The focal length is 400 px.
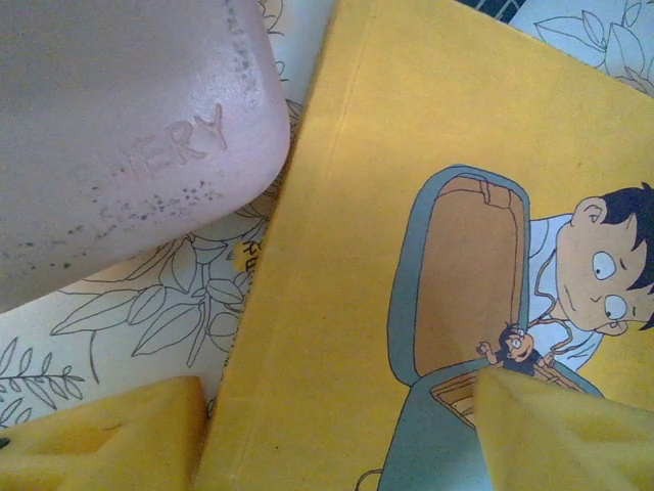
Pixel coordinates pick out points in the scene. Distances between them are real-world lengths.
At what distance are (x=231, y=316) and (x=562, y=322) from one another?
83mm

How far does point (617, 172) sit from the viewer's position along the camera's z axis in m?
0.10

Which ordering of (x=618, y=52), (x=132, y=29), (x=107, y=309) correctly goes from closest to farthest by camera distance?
(x=132, y=29), (x=107, y=309), (x=618, y=52)

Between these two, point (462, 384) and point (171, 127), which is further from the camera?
point (462, 384)

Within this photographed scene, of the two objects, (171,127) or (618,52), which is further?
(618,52)

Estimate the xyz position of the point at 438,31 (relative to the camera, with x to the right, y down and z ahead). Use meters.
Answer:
(0.025, -0.049, 0.091)

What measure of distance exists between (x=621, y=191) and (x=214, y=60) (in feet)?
0.34

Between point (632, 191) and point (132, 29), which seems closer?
point (132, 29)

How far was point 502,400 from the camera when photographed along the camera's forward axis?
0.08 meters

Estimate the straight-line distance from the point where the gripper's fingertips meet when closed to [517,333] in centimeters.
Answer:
4.6

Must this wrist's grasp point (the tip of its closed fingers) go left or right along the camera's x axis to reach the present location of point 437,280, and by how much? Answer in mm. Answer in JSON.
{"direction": "right", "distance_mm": 23}

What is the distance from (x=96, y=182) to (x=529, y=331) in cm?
9.9

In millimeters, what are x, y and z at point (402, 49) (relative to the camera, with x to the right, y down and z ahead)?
(16, -44, 89)

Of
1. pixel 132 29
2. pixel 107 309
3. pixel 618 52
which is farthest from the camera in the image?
pixel 618 52

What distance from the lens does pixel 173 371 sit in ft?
0.30

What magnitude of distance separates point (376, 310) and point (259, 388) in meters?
0.03

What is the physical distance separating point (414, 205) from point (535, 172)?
34 millimetres

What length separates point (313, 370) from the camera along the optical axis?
8.7 centimetres

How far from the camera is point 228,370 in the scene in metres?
0.08

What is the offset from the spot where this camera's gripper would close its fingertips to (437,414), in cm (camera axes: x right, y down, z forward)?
(2.4, 0.6, 0.0)

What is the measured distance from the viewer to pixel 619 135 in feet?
0.34

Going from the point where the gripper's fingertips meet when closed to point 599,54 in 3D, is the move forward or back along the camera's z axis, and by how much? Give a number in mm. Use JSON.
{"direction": "forward", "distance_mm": 26}

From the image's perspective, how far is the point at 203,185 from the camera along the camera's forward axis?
68mm

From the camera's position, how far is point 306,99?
90mm

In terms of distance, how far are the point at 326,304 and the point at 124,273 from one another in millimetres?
46

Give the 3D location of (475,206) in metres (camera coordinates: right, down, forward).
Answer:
(0.035, -0.009, 0.094)

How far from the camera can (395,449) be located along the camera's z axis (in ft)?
0.30
